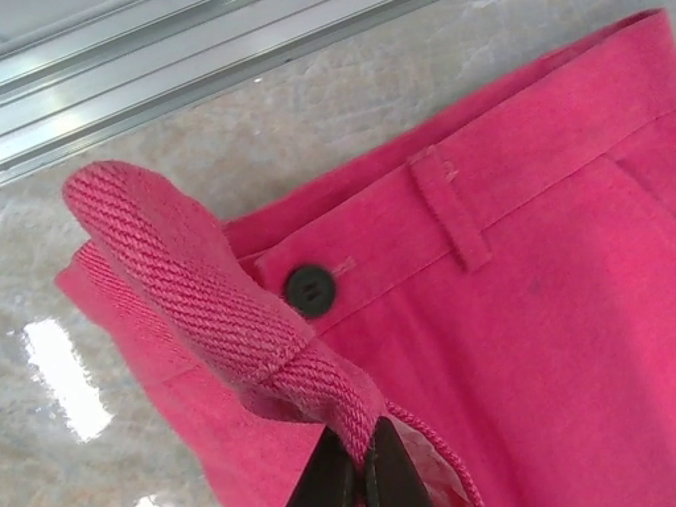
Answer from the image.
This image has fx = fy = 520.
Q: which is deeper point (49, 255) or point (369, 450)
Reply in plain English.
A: That would be point (49, 255).
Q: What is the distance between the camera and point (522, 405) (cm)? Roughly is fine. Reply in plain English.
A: About 21 centimetres from the camera.
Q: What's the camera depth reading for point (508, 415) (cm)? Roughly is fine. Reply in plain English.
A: Looks like 21 centimetres.
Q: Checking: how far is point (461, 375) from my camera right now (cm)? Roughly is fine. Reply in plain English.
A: It's about 21 centimetres away.
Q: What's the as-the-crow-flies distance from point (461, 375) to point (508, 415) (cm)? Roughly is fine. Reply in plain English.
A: Estimated: 3 centimetres.
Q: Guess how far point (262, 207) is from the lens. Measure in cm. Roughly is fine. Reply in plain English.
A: I'd say 21 centimetres.
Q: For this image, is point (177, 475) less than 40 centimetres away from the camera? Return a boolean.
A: true
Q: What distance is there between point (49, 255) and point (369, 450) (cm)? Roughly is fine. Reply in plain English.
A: My estimate is 18 centimetres.
